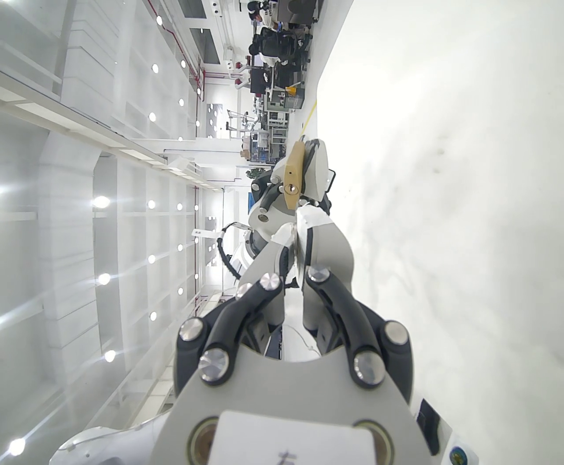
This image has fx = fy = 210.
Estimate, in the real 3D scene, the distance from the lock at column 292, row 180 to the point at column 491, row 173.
15.5 cm.
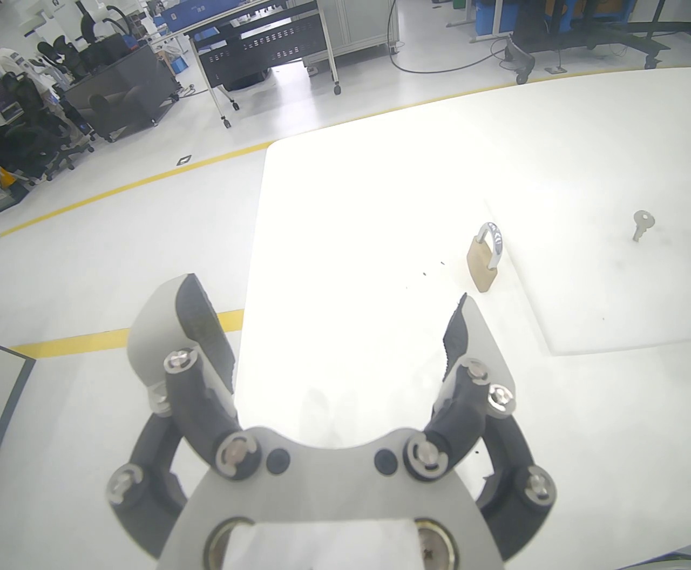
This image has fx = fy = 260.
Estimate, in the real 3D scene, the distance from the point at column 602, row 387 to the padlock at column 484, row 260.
13.3 cm.
